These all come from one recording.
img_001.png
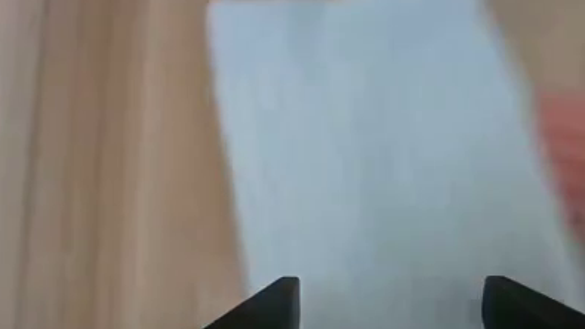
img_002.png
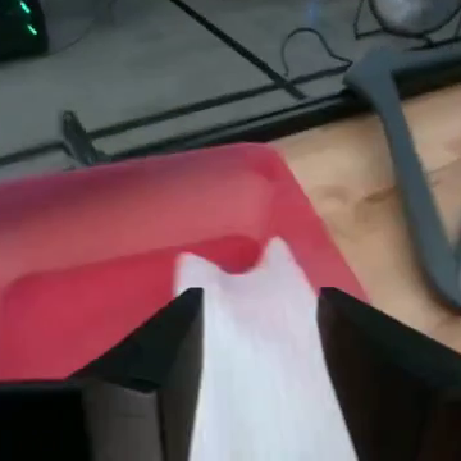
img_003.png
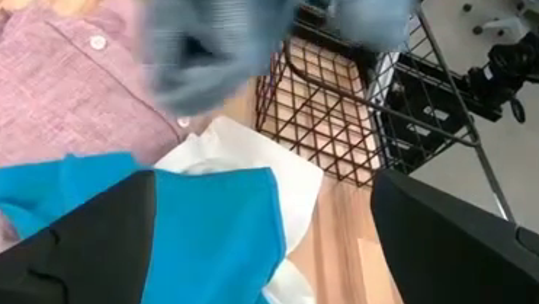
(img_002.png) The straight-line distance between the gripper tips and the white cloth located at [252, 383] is 12.0 cm.
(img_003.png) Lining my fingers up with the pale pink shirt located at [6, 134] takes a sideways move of 19.8 cm to the left.
